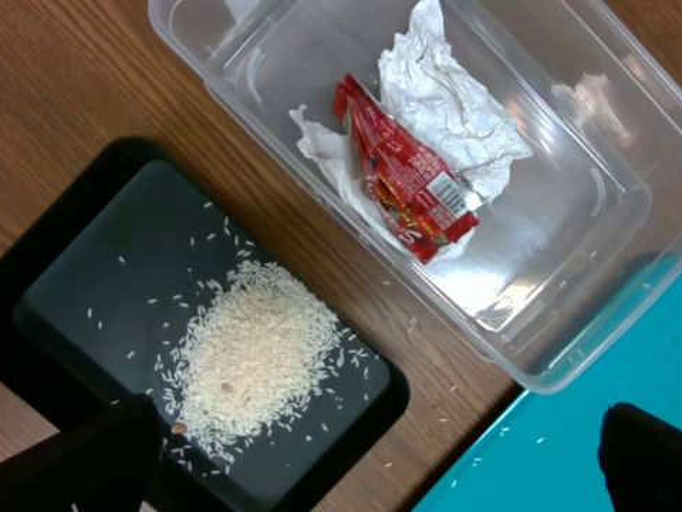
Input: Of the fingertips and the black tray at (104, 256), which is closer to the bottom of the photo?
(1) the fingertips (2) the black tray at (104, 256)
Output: 1
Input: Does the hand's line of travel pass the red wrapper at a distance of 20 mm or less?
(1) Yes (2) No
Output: 2
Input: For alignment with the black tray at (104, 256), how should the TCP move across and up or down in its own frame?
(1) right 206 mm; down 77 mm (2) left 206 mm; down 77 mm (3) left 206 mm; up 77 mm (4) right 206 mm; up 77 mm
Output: 2
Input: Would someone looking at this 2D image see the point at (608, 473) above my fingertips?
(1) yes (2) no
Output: 2
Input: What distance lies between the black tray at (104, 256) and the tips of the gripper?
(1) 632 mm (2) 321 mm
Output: 2
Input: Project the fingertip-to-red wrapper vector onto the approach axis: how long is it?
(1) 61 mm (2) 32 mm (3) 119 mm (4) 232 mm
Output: 4
